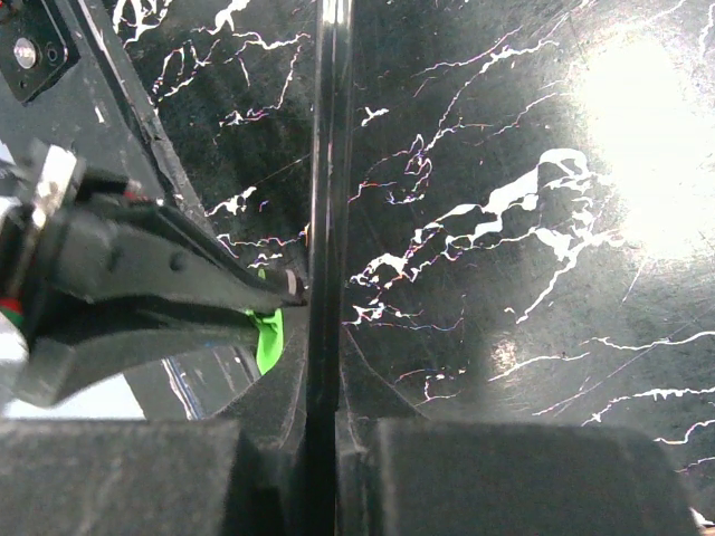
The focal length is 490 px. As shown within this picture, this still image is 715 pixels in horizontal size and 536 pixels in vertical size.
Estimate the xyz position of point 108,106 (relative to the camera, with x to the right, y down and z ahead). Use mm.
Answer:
(-172, -111, 323)

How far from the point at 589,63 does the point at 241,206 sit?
0.202m

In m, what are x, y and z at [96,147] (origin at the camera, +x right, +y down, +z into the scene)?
(-0.188, -0.087, 0.337)

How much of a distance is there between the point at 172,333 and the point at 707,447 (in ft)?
0.852

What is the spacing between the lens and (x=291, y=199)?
0.959 feet

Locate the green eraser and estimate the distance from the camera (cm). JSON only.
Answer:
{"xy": [269, 336], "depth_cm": 21.5}

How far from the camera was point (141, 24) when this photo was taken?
295 millimetres

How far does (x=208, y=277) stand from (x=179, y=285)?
0.013 metres

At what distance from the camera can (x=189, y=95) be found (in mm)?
297

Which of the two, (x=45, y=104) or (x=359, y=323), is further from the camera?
(x=45, y=104)

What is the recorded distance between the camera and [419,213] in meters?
0.266

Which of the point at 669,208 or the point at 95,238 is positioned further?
the point at 669,208

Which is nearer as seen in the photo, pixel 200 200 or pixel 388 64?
pixel 388 64

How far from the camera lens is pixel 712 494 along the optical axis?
0.251m

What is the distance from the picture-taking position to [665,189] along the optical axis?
22.3cm

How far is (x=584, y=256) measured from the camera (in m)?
0.242

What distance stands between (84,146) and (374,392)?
1.115 ft

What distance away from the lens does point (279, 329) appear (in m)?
0.208
